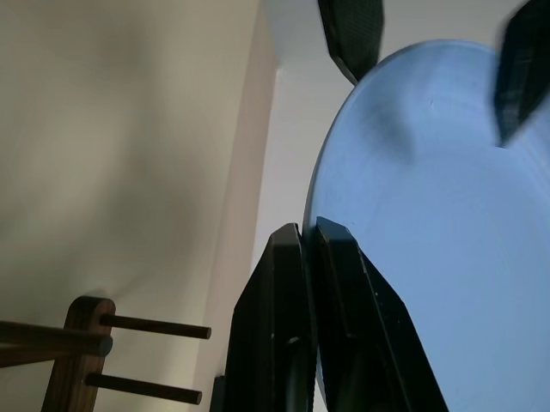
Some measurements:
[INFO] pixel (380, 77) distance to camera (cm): 12
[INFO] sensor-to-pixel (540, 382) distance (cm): 13
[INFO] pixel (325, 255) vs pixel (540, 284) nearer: pixel (325, 255)
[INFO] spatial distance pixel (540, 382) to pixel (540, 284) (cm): 4
